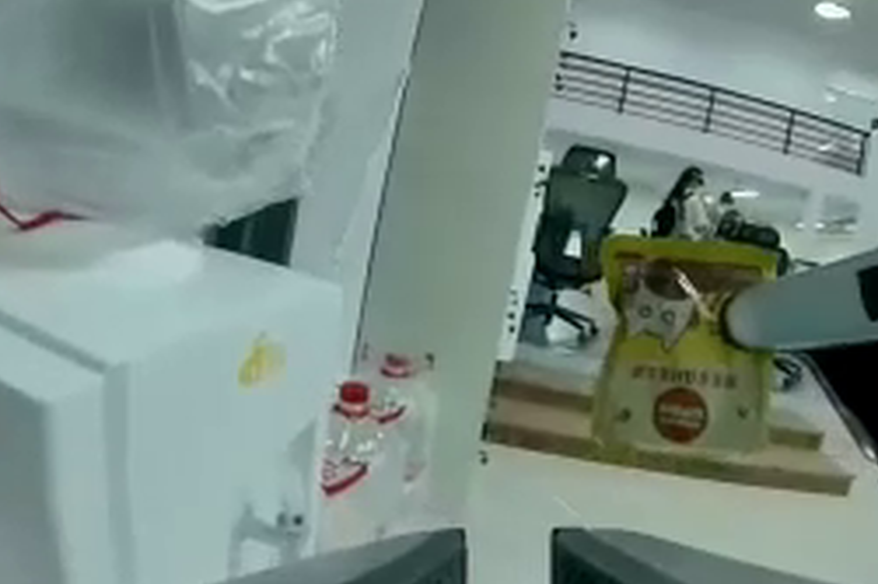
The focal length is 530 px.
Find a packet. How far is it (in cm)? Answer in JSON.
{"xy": [683, 358], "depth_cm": 21.7}
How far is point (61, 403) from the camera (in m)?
0.145
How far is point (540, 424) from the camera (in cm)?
250.3
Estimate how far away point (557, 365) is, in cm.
319.0
